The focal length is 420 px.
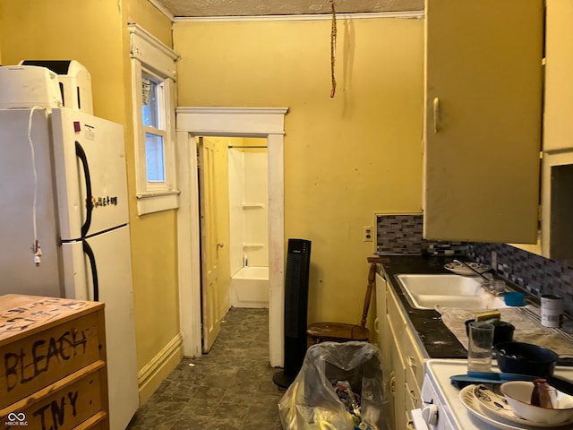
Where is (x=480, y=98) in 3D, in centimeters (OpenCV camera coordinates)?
(67, -41, 145)

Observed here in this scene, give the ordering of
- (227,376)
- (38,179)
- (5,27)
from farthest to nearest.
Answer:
1. (227,376)
2. (5,27)
3. (38,179)

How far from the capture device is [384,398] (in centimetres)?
223

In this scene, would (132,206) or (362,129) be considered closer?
(132,206)

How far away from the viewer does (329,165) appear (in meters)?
3.30

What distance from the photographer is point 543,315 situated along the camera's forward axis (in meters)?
1.64

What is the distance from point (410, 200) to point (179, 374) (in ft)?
7.40

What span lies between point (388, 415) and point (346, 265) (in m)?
1.34

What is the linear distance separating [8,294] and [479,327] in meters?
1.99

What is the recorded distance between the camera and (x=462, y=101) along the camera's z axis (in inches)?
57.9

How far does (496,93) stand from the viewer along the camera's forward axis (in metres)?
1.44

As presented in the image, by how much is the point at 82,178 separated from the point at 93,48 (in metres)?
0.93

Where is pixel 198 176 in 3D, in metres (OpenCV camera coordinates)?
(-0.74, -0.33, 3.51)

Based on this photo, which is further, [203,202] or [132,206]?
[203,202]

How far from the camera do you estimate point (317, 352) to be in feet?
7.66

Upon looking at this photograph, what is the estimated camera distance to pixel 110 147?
2232mm

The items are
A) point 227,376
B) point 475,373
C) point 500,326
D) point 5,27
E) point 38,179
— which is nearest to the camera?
point 475,373

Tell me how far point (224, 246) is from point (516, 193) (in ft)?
11.3

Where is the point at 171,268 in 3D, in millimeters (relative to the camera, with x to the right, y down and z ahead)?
(-912, 422, 3311)

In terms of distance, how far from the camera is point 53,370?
1.60 metres

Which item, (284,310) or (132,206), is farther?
(284,310)

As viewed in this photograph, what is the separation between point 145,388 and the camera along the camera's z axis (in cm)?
286

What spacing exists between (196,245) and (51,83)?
70.2 inches
